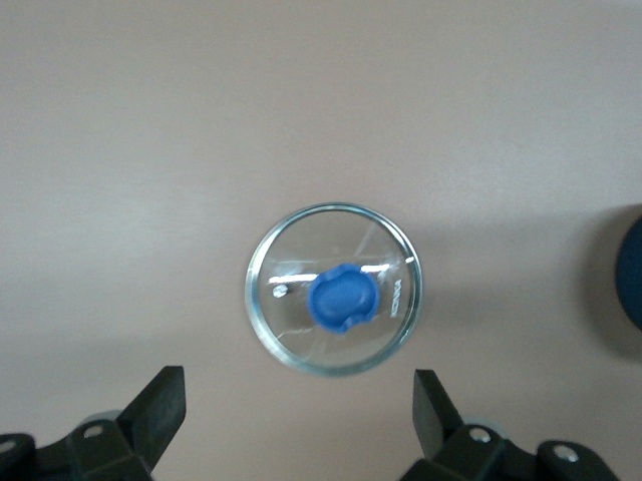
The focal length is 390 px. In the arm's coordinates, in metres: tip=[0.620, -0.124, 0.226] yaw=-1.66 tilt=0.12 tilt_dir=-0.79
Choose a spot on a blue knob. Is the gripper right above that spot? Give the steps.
Blue knob: pixel (344, 296)
Going straight down, the gripper lands at: (297, 307)
Offset right in the picture ≈ 0.041 m
Offset up in the picture ≈ 0.018 m
Picture right, in the arm's axes = (cos(yaw), sin(yaw)) = (cos(-1.66), sin(-1.66)) = (-0.089, -0.996)
Picture up, in the arm's axes = (-sin(yaw), cos(yaw)) = (0.996, -0.089)
Move = offset right × picture right + offset up × picture up = 0.041 × (-0.089, -0.996) + 0.018 × (0.996, -0.089) = (0.014, -0.042) m
Goal = tip + move = (0.620, -0.124) + (0.014, -0.042) = (0.634, -0.166) m
Length of the move = √(0.014² + (-0.042)²) = 0.044 m
Lined up (within 0.02 m)? 0.044 ≥ 0.02, so no
